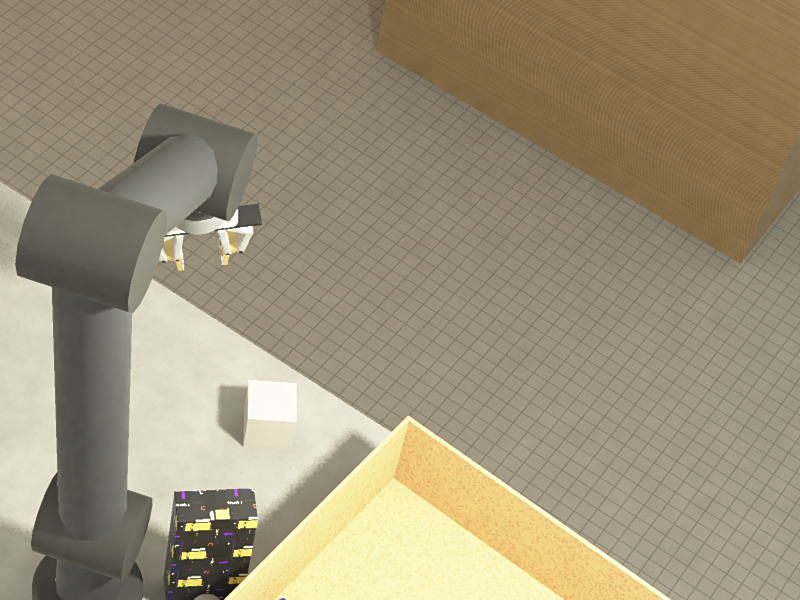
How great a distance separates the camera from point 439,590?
7.630 feet

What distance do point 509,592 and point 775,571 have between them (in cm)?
130.7

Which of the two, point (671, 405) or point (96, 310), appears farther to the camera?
point (671, 405)

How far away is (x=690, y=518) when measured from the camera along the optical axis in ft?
11.714

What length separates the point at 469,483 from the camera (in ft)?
7.631

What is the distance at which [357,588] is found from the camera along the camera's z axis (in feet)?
7.580

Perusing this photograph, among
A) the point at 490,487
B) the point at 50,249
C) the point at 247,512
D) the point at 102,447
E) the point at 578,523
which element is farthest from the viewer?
the point at 578,523

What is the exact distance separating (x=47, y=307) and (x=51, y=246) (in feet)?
2.783

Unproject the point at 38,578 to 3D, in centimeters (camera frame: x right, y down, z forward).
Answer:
(-39.6, 30.5, 221.7)

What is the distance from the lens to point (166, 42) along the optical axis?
4131mm

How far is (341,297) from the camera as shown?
3.770m

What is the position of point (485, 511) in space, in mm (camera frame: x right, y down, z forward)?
(99, 245, 2339)

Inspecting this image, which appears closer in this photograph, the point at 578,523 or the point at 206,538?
the point at 206,538

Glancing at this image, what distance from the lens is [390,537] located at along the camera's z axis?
7.748ft

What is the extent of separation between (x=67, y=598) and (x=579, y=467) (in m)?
1.568

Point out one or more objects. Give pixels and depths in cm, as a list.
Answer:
- box (209, 542): 216.7 cm

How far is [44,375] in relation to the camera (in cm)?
243.6

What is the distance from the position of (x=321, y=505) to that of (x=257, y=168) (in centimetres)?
179.0
